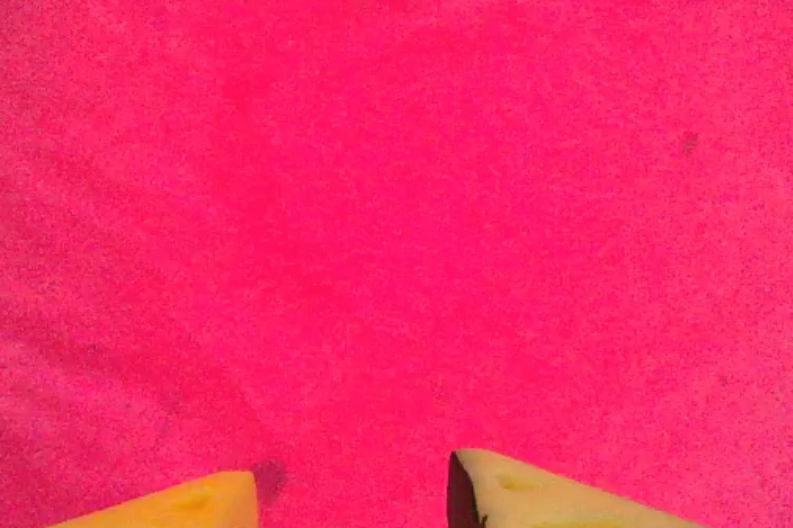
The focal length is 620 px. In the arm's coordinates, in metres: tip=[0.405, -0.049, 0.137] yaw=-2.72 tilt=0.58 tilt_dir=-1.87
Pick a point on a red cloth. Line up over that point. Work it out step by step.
Red cloth: at (322, 182)
Going straight down, the gripper lands at: (209, 352)
Error right in the image ≈ 0.040 m
Error up in the image ≈ 0.058 m
Image right, in the arm's axes = (cos(yaw), sin(yaw)) = (cos(-2.72), sin(-2.72)) = (-0.912, -0.409)
Image up, in the arm's axes = (-sin(yaw), cos(yaw)) = (0.409, -0.912)
Move = error right × image right + error up × image up = 0.040 × (-0.912, -0.409) + 0.058 × (0.409, -0.912) = (-0.013, -0.069) m
Goal = tip + move = (0.405, -0.049) + (-0.013, -0.069) = (0.392, -0.118) m
Length of the move = √((-0.013)² + (-0.069)²) = 0.070 m
Lined up before moving (within 0.02 m)? 0.070 ≥ 0.02, so no
